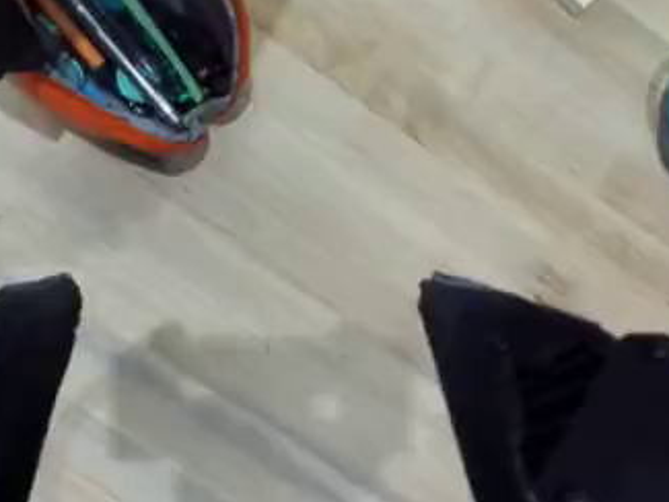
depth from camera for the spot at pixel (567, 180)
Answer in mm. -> 578 mm.
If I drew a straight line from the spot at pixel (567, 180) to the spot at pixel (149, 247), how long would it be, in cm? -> 30.9 cm.
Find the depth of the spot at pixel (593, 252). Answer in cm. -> 57.9 cm.
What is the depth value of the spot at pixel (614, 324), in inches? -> 22.8 in.
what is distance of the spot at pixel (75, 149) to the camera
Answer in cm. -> 49.0 cm.
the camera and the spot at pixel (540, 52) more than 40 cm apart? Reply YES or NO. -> YES.
